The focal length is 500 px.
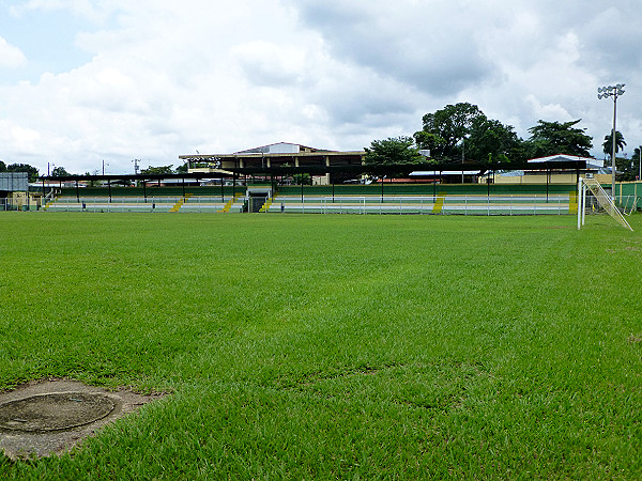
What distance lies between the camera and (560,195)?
46562mm

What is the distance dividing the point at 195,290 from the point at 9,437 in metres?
4.16

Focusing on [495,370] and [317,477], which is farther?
[495,370]

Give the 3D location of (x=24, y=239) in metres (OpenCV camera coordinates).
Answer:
(-8.99, -0.02, 15.06)

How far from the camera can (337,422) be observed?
2.88 metres

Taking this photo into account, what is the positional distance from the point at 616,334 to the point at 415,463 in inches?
128

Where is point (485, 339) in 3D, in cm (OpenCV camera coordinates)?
(149, 90, 451)

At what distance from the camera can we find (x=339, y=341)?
176 inches

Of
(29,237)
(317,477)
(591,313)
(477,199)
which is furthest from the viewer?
(477,199)

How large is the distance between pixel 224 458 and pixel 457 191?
2099 inches

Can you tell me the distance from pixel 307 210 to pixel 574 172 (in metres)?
28.0

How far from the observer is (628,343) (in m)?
4.42

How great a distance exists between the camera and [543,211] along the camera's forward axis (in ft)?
137

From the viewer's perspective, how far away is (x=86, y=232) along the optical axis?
747 inches

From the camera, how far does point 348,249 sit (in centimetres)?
1266

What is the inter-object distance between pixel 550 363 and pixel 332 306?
2.68 metres

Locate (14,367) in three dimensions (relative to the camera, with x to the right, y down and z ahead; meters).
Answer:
(-2.37, 0.98, 3.84)

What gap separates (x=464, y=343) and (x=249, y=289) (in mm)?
3538

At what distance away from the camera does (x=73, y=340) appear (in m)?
4.50

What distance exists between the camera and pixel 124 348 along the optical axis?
425 cm

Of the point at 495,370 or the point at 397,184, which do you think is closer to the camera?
the point at 495,370

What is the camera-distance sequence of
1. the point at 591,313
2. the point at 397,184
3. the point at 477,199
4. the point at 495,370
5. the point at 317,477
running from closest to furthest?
the point at 317,477, the point at 495,370, the point at 591,313, the point at 477,199, the point at 397,184

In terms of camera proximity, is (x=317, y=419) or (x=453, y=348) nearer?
(x=317, y=419)
